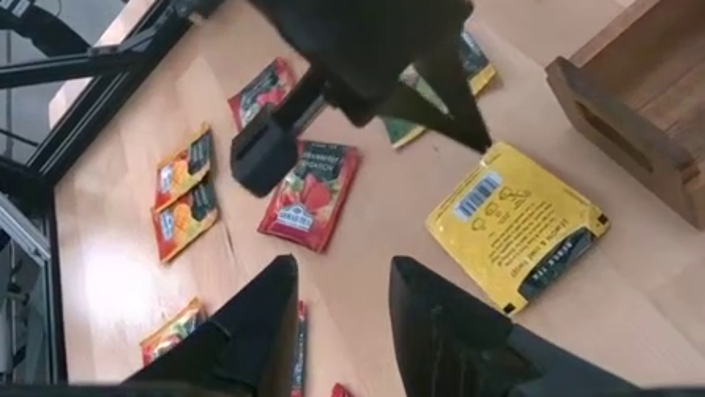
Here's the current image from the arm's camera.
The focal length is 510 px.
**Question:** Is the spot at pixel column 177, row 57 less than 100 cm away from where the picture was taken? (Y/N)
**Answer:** Y

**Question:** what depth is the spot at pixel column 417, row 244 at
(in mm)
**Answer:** It's 302 mm away.

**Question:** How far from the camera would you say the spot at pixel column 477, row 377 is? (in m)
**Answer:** Its depth is about 0.070 m.

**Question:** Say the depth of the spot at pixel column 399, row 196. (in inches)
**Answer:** 12.7 in.

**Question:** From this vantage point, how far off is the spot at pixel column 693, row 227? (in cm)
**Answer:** 23.2 cm, roughly.

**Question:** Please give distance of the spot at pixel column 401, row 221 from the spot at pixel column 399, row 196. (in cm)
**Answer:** They're about 1.7 cm apart.

